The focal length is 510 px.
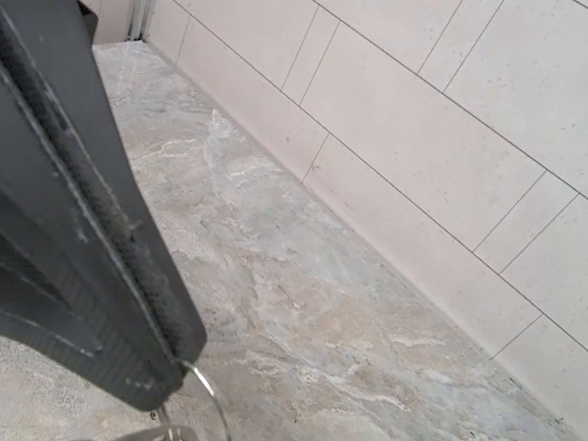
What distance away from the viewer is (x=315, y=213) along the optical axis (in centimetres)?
70.4

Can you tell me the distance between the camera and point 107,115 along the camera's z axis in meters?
0.099

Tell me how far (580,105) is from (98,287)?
0.584 metres

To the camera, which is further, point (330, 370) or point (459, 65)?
point (459, 65)

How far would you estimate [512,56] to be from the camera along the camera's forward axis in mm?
588

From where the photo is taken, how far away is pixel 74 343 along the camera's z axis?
10.0 centimetres

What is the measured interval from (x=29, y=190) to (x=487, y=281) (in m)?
0.645

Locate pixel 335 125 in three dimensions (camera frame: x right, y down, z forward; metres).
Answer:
(0.048, -0.120, 0.725)

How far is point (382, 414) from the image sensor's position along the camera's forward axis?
51.5 centimetres

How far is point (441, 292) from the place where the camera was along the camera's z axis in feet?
2.286

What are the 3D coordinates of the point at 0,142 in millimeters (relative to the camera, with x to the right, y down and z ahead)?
(-52, -13, 82)

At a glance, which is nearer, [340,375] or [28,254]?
[28,254]

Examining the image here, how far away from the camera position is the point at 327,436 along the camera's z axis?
1.535 ft

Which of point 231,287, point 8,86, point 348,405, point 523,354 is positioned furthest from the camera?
point 523,354

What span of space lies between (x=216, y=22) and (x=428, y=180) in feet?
1.307

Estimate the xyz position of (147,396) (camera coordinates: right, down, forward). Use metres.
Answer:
(-0.030, 0.033, 0.097)

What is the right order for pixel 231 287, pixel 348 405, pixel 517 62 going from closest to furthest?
pixel 348 405
pixel 231 287
pixel 517 62

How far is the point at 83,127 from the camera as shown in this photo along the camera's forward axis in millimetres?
94

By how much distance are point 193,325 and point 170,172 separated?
0.556 m

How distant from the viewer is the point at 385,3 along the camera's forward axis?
25.51 inches

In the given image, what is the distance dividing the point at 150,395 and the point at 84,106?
55 millimetres

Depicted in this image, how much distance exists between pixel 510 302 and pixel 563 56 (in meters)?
0.261
